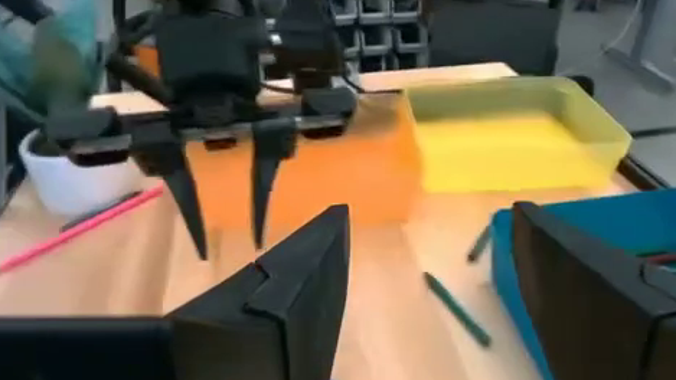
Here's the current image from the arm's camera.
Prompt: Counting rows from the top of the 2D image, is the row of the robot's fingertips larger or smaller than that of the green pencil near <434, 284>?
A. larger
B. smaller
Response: B

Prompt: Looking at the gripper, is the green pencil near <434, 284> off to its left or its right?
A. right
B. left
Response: A

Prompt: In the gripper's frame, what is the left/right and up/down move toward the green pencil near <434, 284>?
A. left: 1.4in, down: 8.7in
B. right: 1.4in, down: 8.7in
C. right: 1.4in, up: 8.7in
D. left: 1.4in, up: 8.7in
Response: B

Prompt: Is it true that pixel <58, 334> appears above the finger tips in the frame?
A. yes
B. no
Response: B

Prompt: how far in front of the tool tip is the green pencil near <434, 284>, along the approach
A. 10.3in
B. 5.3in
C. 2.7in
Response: A

